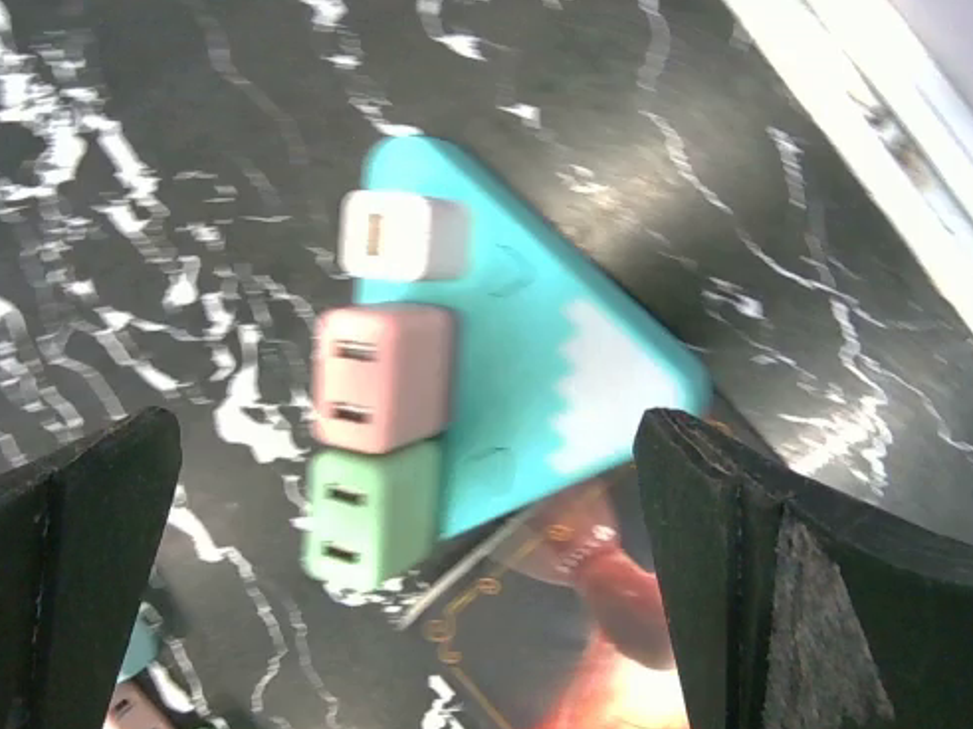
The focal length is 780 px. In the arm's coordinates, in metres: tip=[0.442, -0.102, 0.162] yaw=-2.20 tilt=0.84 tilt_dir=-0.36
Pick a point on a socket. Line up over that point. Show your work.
Socket: at (569, 347)
Spot straight below the gripper: (505, 363)
Offset right in the picture ≈ 0.020 m
Offset up in the picture ≈ 0.006 m
Picture right, in the arm's axes = (cos(yaw), sin(yaw)) = (cos(-2.20), sin(-2.20)) = (-0.589, -0.808)
Picture up, in the arm's axes = (-sin(yaw), cos(yaw)) = (0.808, -0.589)
Move = offset right × picture right + offset up × picture up = 0.020 × (-0.589, -0.808) + 0.006 × (0.808, -0.589) = (-0.007, -0.020) m
Target = tip + move = (0.442, -0.102) + (-0.007, -0.020) = (0.435, -0.122) m
Distance to move = √((-0.007)² + (-0.020)²) = 0.021 m
Lined up already (within 0.02 m)? 0.021 ≥ 0.02, so no
